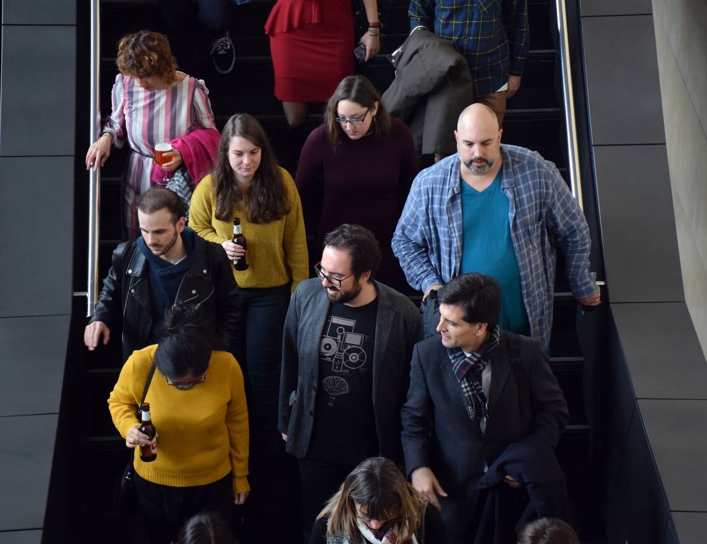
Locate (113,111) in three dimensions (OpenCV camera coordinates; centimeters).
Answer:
(-144, -96, 1142)

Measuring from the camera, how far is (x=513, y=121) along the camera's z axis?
13695 mm

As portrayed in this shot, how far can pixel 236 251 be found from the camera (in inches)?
389

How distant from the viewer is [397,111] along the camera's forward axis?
463 inches

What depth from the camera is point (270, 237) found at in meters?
10.1

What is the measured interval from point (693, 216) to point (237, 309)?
8117 millimetres

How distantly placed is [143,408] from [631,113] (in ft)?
15.0

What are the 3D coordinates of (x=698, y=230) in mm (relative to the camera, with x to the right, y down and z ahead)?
(3077, -370, 17016)

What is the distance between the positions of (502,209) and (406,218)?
26.4 inches

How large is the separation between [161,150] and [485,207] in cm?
217

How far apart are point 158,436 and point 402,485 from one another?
1813mm

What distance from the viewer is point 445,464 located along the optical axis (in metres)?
8.70

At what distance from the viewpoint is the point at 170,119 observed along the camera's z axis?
436 inches

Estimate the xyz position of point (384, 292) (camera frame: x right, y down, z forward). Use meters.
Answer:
(0.15, 0.10, 9.05)

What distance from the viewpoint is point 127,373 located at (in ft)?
28.6

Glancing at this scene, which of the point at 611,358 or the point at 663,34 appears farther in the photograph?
the point at 663,34

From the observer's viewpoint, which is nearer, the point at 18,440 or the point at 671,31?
the point at 18,440

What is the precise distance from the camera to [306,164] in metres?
10.8

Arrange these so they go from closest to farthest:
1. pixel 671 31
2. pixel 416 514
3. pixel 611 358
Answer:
pixel 416 514 < pixel 611 358 < pixel 671 31

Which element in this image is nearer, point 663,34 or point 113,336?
point 113,336

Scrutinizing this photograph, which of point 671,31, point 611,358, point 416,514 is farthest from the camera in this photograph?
point 671,31

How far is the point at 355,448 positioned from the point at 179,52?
4.86 meters

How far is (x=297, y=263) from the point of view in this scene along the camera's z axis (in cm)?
1037
